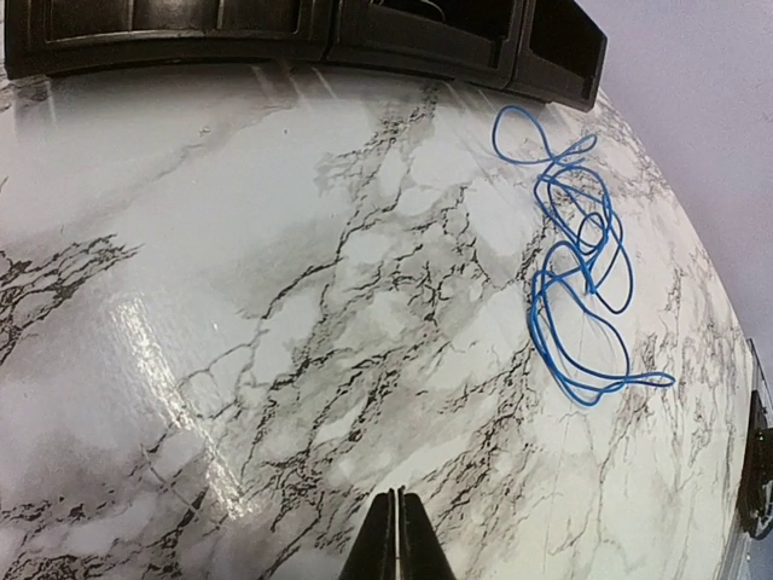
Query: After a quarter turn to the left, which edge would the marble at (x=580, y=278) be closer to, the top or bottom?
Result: Top.
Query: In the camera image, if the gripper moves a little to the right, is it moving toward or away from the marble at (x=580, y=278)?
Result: Toward.
